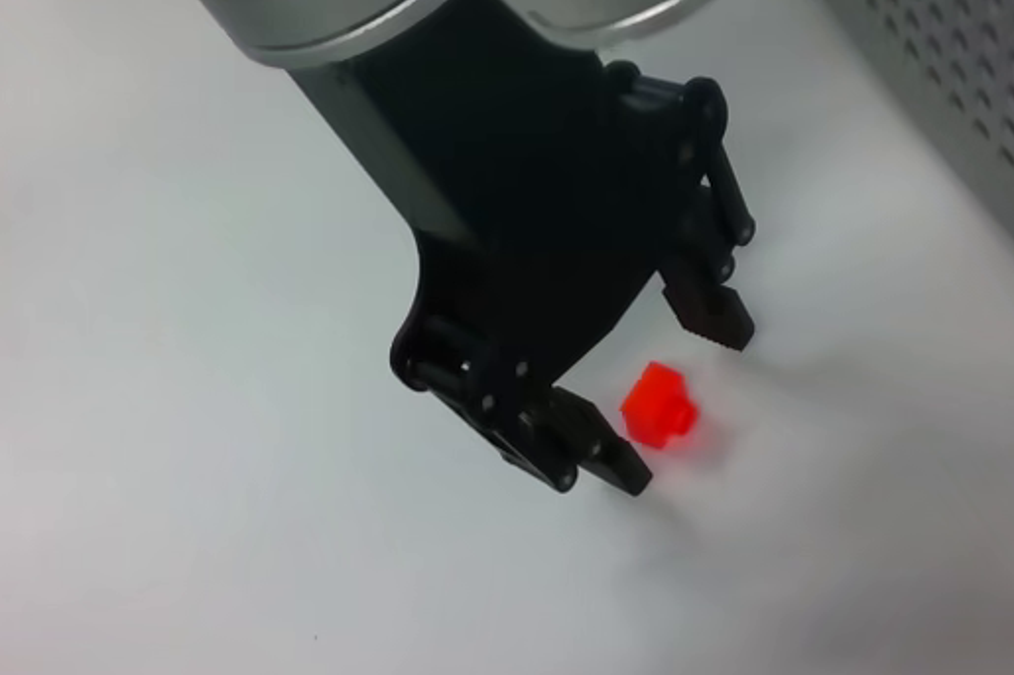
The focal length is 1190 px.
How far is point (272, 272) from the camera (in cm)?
37.5
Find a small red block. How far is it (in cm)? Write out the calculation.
Pixel: (660, 412)
Opposite edges: (640, 441), (683, 377)
Apparent span = √((683 - 640)² + (441 - 377)²) = 77 px
True span ≈ 1.9 cm
Distance from the camera = focal length · true span / apparent span = 1190 · 1.9 / 77 = 29.4 cm
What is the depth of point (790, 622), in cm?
26.7
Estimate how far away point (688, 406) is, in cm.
29.5
